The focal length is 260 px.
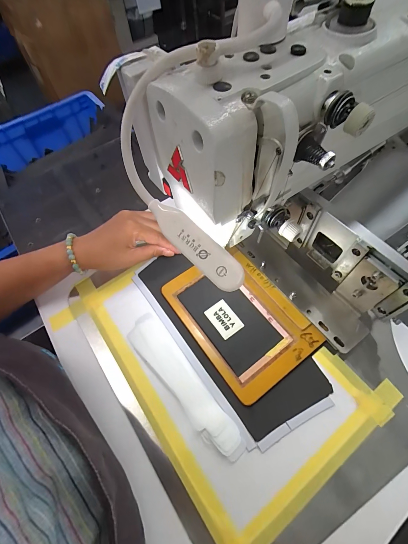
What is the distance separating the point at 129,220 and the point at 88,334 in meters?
0.17

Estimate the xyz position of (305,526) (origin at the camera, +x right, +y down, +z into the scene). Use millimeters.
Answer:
(100, 252, 260)

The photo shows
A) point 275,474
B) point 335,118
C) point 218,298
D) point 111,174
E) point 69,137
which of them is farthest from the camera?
point 69,137

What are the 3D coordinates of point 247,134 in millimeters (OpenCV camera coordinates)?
(31, -96, 184)

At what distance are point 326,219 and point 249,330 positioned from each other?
17.3 centimetres

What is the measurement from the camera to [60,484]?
0.20 meters

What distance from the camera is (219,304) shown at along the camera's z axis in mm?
377

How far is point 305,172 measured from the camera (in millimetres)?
266

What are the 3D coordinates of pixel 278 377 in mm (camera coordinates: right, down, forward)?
(92, 130, 324)

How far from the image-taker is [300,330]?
1.145 ft

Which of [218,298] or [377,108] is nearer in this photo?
[377,108]

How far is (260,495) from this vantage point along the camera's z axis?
0.896ft

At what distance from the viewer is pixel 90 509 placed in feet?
0.66

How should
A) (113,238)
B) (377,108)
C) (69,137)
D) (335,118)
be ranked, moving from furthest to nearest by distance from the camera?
(69,137), (113,238), (377,108), (335,118)

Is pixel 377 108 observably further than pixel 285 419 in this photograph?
No

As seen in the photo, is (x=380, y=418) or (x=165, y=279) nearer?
(x=380, y=418)

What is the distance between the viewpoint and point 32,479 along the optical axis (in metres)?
0.20

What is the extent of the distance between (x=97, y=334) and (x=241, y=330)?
202 mm

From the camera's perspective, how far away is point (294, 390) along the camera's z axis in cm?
31.7

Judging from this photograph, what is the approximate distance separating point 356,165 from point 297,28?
213mm

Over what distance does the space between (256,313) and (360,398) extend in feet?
0.51

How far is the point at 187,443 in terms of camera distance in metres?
0.29

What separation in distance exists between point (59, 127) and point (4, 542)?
98.6cm
